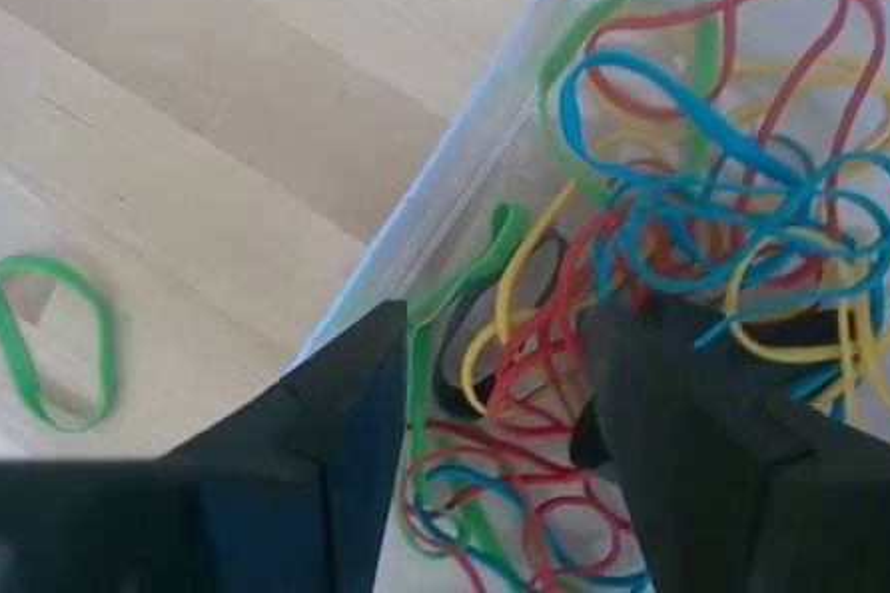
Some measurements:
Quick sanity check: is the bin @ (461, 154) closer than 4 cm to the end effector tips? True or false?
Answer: false
